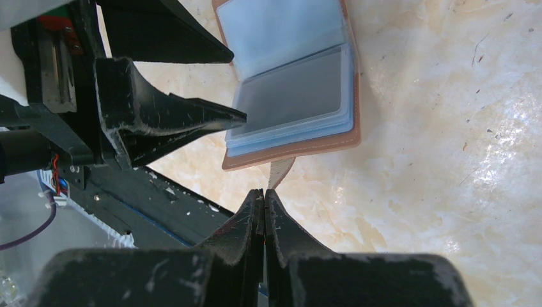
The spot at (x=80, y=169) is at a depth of 15.3 in.
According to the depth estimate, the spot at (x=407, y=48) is 7.0 in from the camera.
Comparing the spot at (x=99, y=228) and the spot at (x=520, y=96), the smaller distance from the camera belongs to the spot at (x=520, y=96).
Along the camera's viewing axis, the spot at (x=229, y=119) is 6.7 in out.
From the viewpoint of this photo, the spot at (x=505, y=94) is 6.3 in away.
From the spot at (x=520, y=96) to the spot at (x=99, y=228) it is 19.5 in.
